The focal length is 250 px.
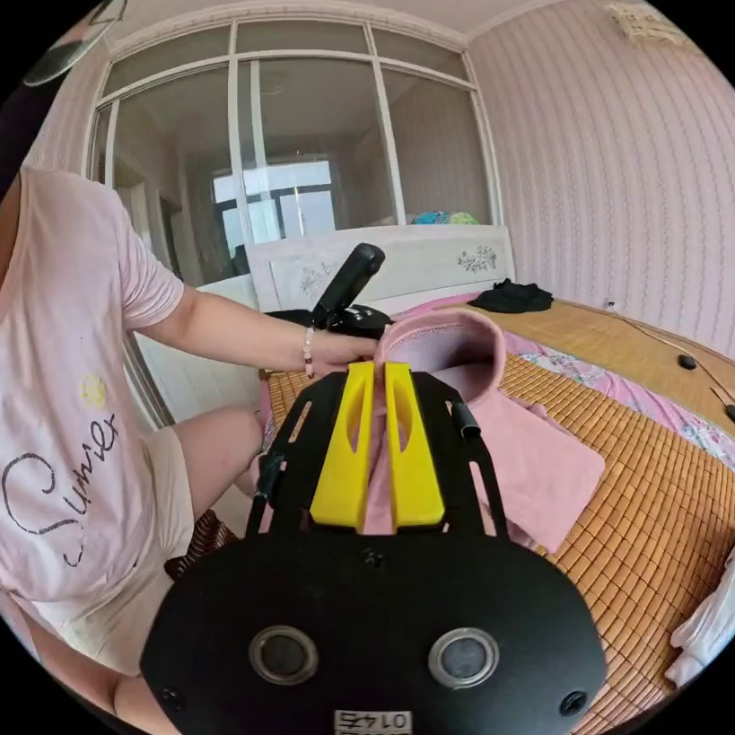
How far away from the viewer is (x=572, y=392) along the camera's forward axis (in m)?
0.509

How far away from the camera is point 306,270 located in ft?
3.649

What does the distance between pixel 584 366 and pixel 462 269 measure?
0.982m

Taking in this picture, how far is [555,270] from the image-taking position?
48.51 inches

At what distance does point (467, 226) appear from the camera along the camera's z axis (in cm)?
130.5

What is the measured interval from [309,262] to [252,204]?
0.495 metres

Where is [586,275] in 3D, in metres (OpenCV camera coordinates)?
(1.279, -0.531, 1.065)

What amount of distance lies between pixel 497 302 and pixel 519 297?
0.150m

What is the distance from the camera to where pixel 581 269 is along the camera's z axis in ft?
3.548

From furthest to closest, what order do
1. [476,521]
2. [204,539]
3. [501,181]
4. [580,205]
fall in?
[501,181]
[580,205]
[204,539]
[476,521]

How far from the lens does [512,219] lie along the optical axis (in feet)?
4.450

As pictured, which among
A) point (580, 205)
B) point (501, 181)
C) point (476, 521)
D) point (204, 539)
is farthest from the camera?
point (501, 181)

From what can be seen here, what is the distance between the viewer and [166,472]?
12.25 inches

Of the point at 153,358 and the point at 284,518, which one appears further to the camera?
the point at 153,358

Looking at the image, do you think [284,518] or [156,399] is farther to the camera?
[156,399]

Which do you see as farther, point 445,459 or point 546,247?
point 546,247

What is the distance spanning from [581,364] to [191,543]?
106.6cm

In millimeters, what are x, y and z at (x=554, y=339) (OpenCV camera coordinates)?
(706, -102, 789)

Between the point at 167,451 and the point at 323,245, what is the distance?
3.478 feet

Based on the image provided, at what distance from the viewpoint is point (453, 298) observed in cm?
139.1

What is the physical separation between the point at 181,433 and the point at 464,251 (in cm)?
156.6

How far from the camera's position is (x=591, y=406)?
444 millimetres

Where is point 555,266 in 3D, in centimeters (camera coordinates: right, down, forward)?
(117.2, -62.3, 122.0)
